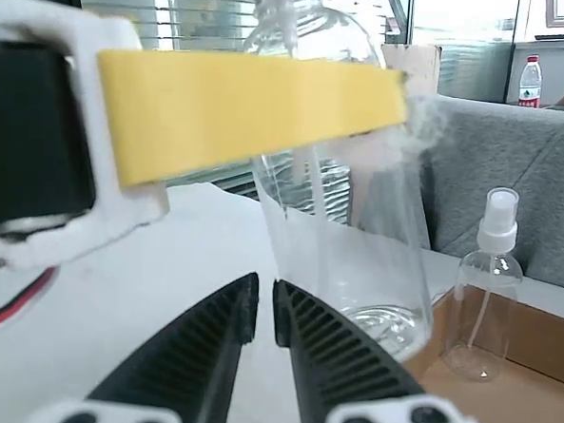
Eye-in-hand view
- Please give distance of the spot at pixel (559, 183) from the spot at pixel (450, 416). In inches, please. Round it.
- 16 in
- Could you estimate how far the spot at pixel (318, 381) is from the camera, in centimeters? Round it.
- 9 cm
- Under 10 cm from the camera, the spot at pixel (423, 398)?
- Yes
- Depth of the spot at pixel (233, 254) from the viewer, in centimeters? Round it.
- 49 cm
